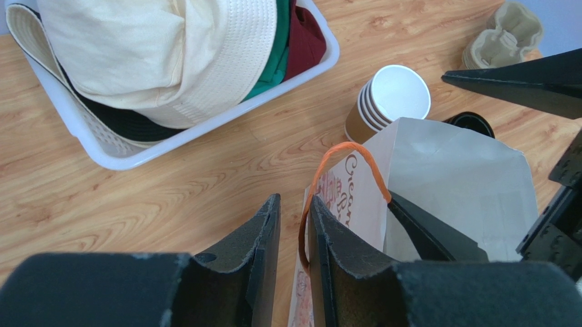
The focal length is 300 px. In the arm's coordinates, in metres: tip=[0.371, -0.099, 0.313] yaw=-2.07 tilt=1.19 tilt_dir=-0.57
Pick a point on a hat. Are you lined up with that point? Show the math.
Hat: at (162, 58)
Spot straight below the gripper: (254, 240)
Gap right in the image ≈ -0.112 m
Gap up in the image ≈ 0.160 m
Image right, in the arm's axes = (cos(yaw), sin(yaw)) = (cos(-2.07), sin(-2.07)) = (-0.479, -0.878)
Image up, in the arm's axes = (-sin(yaw), cos(yaw)) = (0.878, -0.479)
Move = gap right × image right + gap up × image up = -0.112 × (-0.479, -0.878) + 0.160 × (0.878, -0.479) = (0.194, 0.022) m
New position = tip + move = (0.371, -0.099) + (0.194, 0.022) = (0.565, -0.077) m
Distance to move = √(0.194² + 0.022²) = 0.195 m
Lined up (within 0.02 m)? 0.195 ≥ 0.02, so no
